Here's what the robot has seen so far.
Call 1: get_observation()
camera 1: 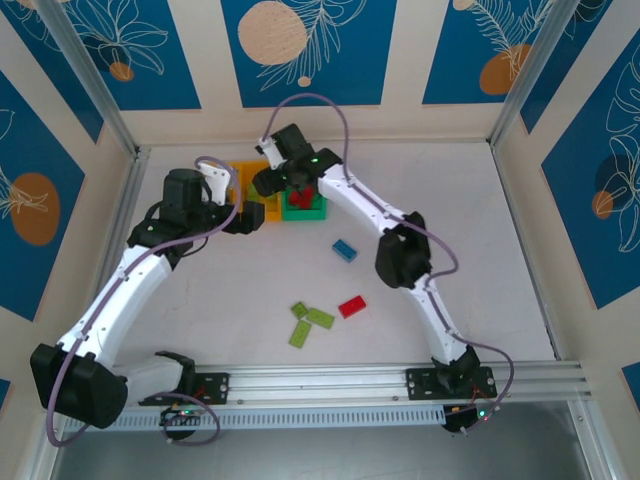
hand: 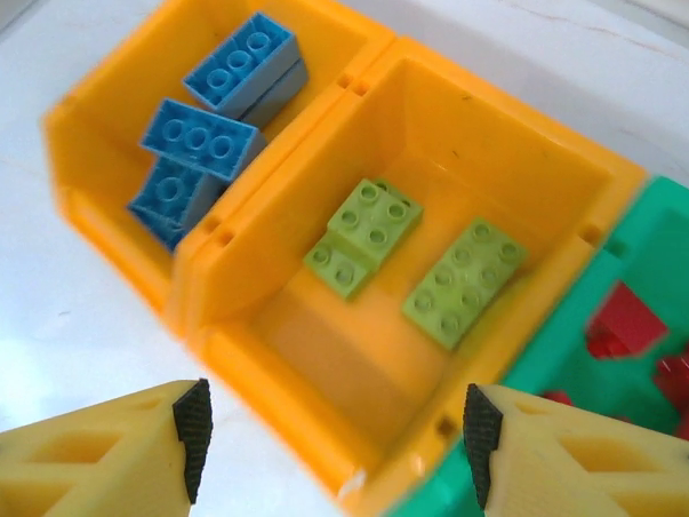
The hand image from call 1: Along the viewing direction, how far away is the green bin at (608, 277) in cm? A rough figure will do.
16 centimetres.
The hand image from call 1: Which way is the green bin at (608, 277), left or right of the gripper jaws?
Right.
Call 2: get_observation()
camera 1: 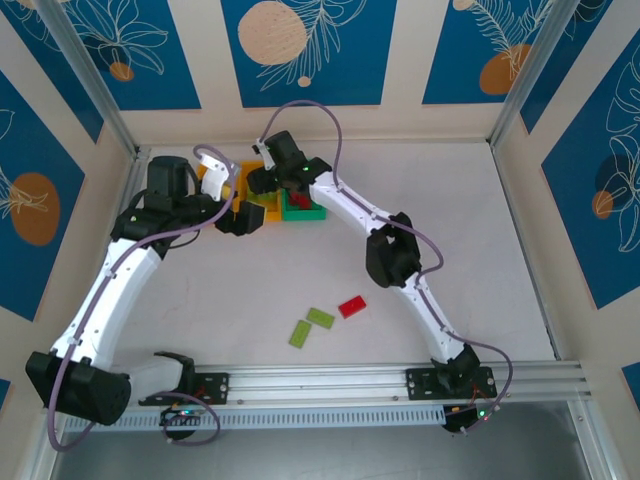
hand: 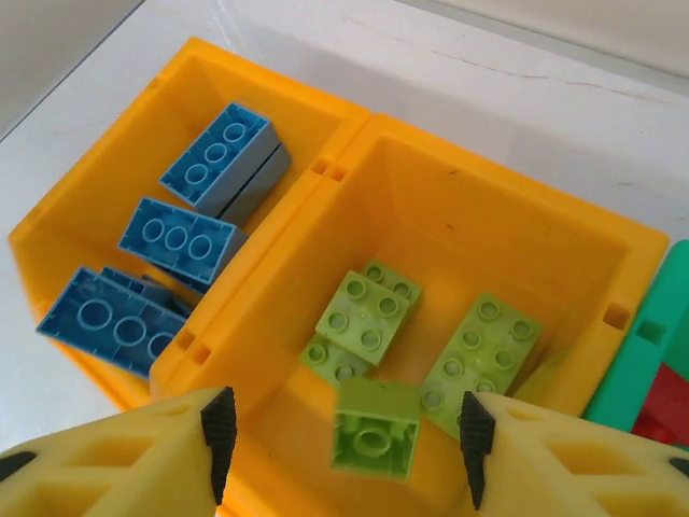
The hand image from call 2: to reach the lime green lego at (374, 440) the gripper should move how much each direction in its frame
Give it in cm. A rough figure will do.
Right by 1 centimetre, down by 5 centimetres and forward by 3 centimetres.
